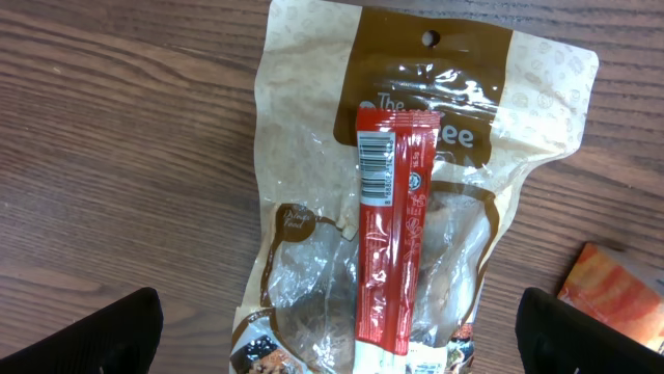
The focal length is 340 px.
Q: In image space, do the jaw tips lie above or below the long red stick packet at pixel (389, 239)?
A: below
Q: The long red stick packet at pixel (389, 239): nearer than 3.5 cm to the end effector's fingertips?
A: no
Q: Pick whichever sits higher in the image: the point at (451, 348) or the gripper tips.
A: the gripper tips
